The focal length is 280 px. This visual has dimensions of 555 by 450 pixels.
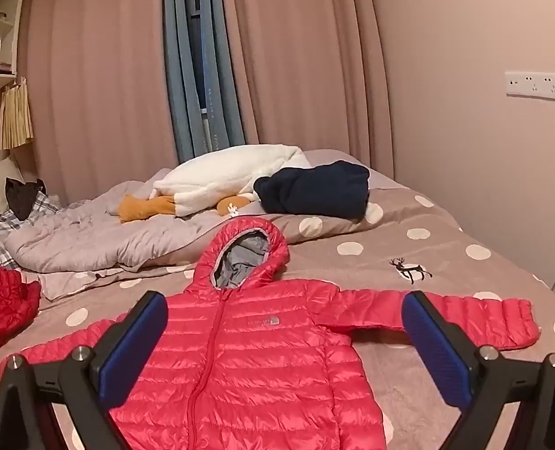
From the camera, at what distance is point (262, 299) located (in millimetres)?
505

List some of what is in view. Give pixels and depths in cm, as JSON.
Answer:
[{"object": "bed", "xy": [412, 416], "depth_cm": 25.8}, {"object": "red puffer jacket", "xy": [251, 376], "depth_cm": 33.9}, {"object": "dark blue garment", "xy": [317, 190], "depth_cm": 75.3}]

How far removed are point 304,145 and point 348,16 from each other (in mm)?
830

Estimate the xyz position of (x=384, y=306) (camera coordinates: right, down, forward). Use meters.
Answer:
(0.166, 0.128, 0.400)

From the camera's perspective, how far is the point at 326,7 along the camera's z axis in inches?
46.57

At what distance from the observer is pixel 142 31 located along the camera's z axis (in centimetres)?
111.1

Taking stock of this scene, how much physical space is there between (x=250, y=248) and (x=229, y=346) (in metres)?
0.29

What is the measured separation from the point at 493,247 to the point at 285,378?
101.7cm

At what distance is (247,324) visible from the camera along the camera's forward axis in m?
0.45

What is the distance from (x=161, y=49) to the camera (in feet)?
3.82

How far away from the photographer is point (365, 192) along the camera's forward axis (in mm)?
747

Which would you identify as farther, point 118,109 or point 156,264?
point 118,109

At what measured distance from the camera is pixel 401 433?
24.0 centimetres

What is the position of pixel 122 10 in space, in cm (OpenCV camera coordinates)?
(-89.1, -118.5, 102.6)

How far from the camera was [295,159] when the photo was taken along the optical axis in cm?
101.9

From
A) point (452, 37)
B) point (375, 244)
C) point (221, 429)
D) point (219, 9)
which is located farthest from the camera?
point (219, 9)

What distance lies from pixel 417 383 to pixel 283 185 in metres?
0.59

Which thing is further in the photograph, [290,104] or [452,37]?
[290,104]
